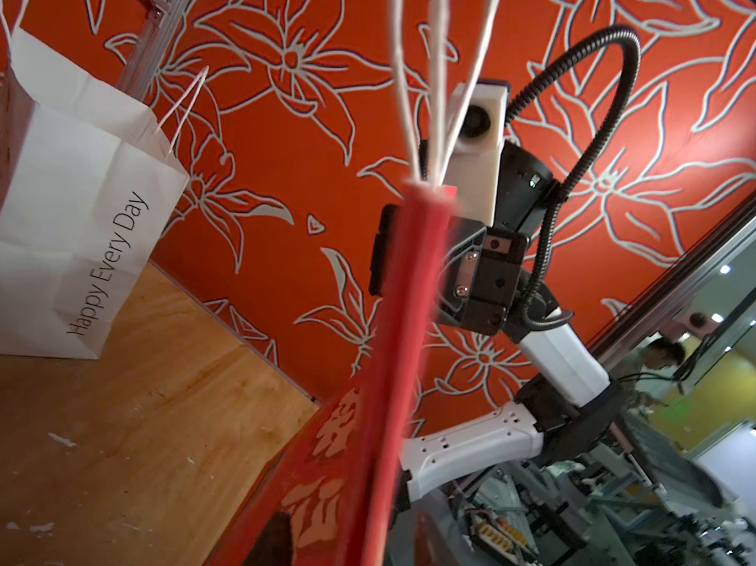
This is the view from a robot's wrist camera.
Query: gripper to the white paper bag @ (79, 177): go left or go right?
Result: left
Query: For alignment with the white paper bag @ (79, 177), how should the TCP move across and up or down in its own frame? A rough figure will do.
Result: left by 26 cm; up by 4 cm
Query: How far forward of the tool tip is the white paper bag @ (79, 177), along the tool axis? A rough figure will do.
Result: about 32 cm
